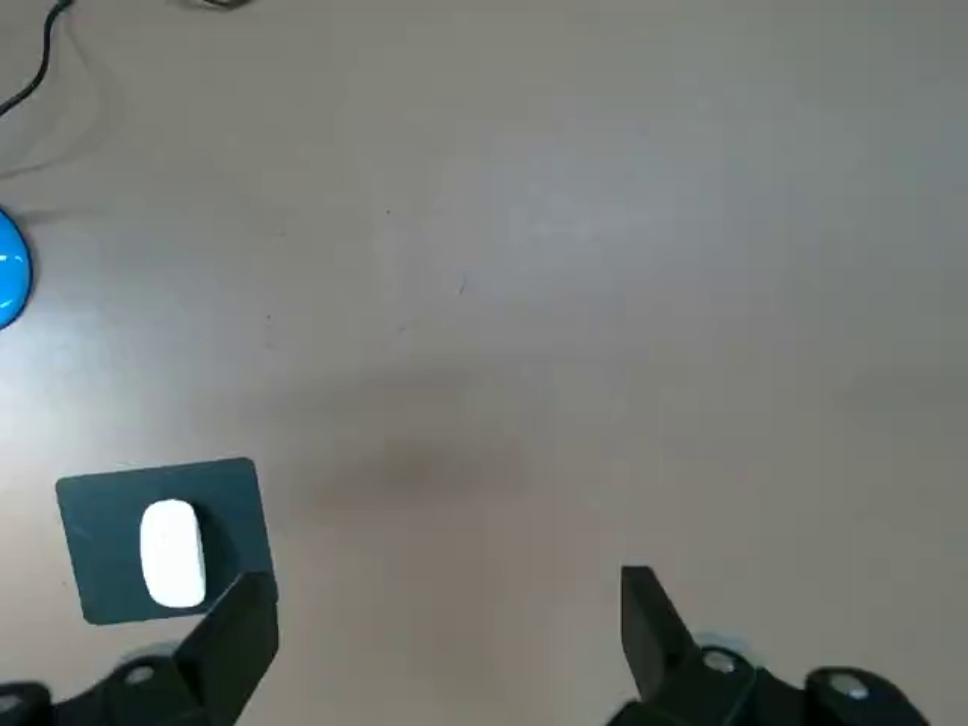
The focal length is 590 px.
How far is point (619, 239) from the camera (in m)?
0.561
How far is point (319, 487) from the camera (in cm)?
59.7
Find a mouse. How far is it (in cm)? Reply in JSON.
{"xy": [171, 554], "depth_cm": 57.7}
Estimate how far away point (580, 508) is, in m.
0.599
